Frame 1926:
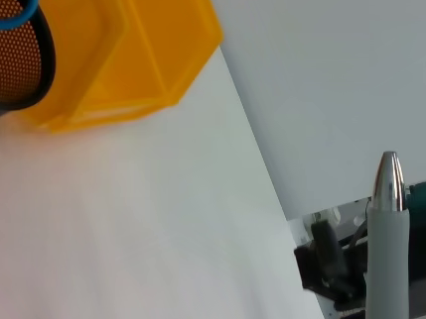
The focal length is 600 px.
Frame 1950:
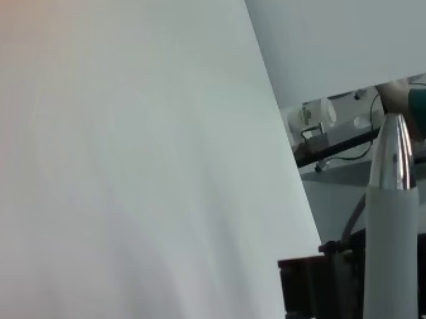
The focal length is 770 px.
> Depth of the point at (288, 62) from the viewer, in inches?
30.9
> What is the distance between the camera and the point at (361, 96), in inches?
90.9
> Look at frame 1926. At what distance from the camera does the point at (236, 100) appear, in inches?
30.5
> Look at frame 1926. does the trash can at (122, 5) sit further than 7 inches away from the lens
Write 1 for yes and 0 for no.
1
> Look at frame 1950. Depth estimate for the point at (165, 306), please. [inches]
19.8
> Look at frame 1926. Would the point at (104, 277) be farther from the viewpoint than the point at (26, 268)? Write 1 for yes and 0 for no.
1
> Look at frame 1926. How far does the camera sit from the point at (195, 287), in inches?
21.5
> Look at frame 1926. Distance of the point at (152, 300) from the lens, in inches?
19.1
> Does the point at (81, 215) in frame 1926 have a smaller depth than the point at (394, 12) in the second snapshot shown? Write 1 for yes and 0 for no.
1
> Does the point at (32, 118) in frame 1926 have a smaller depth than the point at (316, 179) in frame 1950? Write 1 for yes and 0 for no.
1
